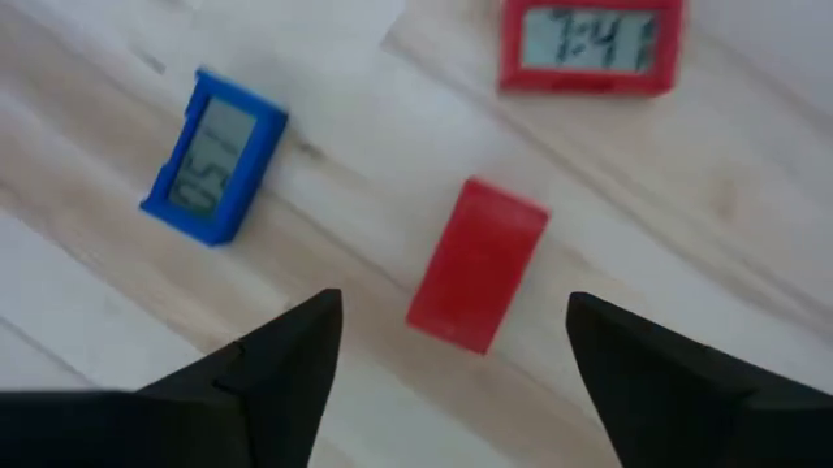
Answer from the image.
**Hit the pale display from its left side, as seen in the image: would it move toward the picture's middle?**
Yes.

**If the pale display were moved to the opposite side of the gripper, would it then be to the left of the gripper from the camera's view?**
No.

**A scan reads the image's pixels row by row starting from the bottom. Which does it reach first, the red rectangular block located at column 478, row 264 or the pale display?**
The red rectangular block.

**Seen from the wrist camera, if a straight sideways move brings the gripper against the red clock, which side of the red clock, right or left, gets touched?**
Left.

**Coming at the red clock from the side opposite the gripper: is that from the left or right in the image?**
Right.

